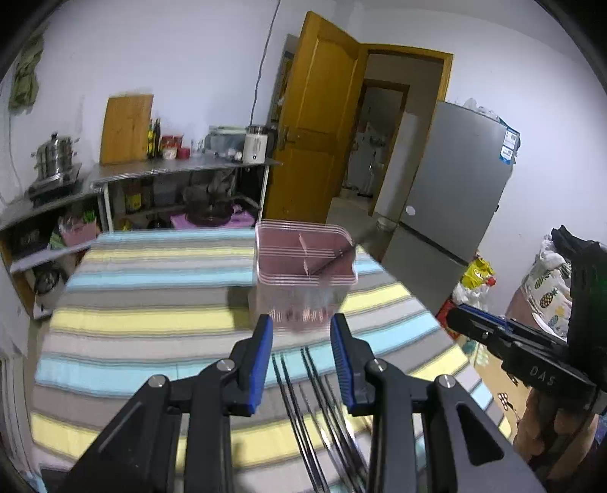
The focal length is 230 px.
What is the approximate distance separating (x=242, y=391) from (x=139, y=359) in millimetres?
286

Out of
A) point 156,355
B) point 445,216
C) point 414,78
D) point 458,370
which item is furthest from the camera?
point 414,78

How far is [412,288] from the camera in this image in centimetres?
128.6

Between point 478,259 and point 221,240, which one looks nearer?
point 221,240

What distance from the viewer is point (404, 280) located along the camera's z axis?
1.312 meters

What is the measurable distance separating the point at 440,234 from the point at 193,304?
3.956ft

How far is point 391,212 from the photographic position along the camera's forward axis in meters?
3.017

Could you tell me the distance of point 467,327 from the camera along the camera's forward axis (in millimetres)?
143

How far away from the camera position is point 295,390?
27.6cm

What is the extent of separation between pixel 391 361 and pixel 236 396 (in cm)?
34.4

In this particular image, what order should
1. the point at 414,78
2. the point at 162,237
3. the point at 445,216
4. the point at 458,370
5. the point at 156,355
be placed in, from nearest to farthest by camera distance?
the point at 156,355 → the point at 458,370 → the point at 162,237 → the point at 445,216 → the point at 414,78

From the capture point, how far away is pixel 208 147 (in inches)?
56.71

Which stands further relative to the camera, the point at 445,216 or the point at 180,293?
the point at 445,216

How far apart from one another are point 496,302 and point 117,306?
1.981 meters

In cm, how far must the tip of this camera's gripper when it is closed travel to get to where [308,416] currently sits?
19.9

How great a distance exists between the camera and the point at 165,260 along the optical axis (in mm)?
436

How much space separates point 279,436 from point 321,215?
87.53 inches

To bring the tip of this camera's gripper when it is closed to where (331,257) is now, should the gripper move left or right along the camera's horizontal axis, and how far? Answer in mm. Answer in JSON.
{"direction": "right", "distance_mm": 48}

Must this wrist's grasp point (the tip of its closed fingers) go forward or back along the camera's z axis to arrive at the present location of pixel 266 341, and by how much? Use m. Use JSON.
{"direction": "back", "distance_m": 0.032}

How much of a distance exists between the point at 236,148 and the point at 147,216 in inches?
30.23

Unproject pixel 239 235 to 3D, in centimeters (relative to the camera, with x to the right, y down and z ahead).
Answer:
(-16.2, -6.7, 60.3)

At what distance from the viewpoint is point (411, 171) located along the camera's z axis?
2.613 metres

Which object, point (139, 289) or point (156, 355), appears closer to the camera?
point (156, 355)

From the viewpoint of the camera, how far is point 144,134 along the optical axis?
3.396ft

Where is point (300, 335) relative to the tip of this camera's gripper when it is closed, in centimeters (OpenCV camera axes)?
(0.0, 8.5, 22.9)

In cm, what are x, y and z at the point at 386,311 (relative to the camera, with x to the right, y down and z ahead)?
(17.4, 10.3, 44.1)

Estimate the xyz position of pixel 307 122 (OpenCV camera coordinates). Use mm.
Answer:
(51, -1042, 1541)
